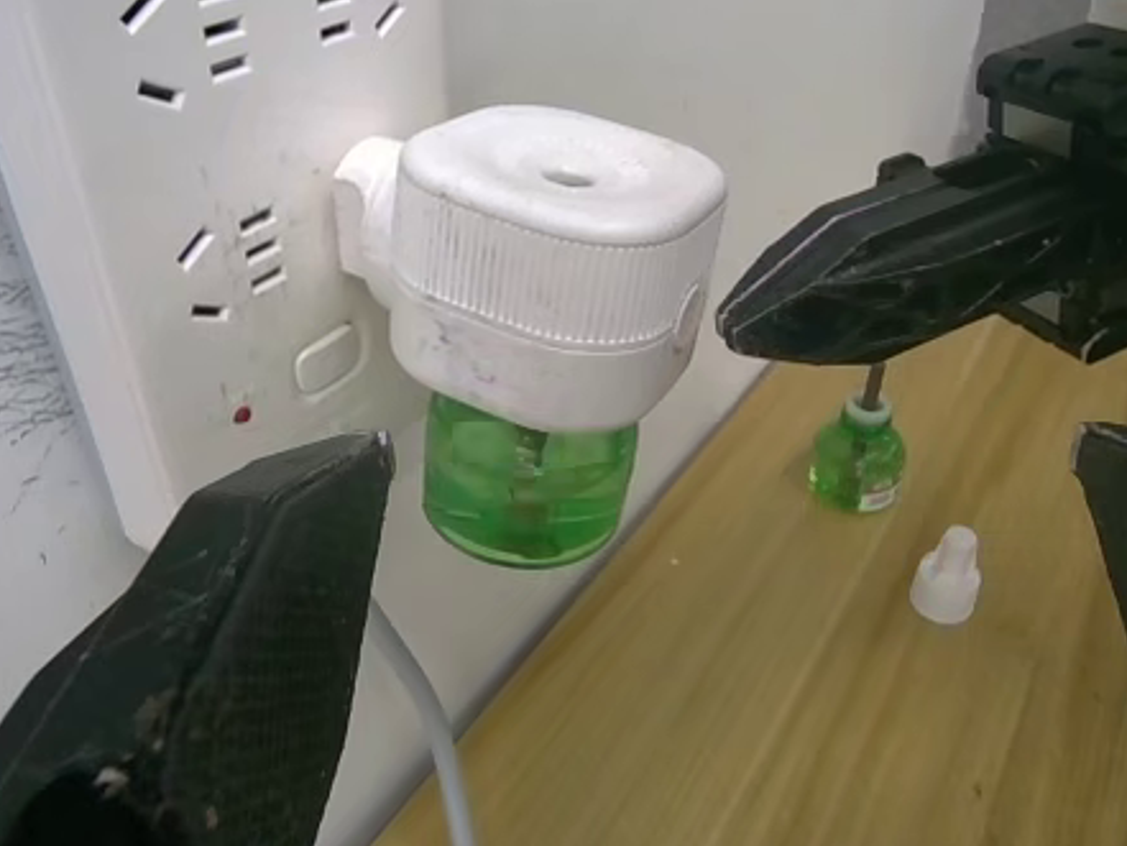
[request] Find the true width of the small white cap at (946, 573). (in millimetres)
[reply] It's about 28 millimetres across.
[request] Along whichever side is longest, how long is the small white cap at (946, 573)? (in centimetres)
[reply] Roughly 4.0 centimetres at its longest.
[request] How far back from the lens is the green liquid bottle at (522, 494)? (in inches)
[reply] The green liquid bottle at (522, 494) sits about 7.4 inches away.
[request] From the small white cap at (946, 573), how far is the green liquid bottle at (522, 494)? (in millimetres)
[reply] Approximately 287 millimetres.
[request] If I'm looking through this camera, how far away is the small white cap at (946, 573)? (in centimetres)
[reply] Its depth is about 42.6 centimetres.
